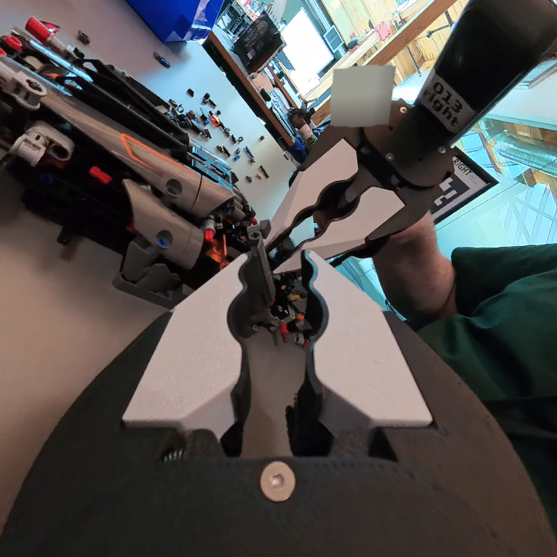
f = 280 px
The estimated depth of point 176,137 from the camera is 6.3 inches.
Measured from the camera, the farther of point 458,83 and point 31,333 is point 458,83.
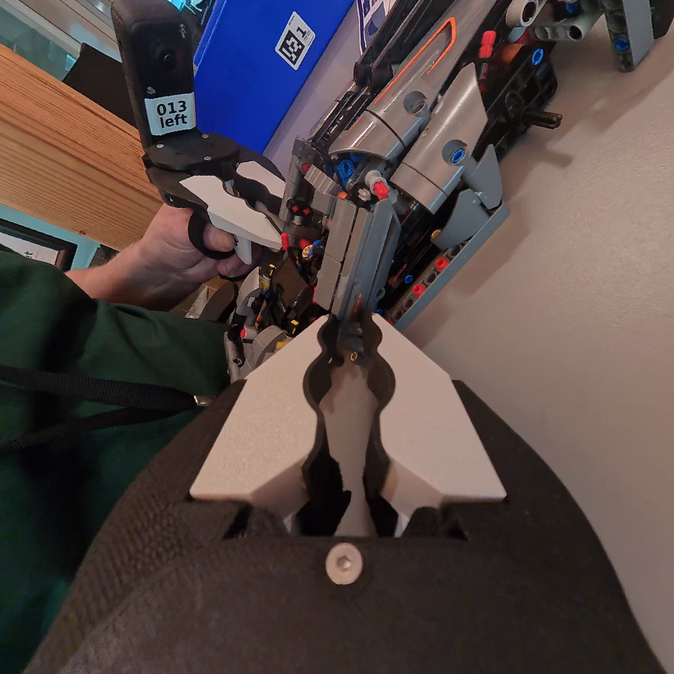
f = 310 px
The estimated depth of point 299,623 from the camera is 1.7 inches.
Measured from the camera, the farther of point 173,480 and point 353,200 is point 353,200.
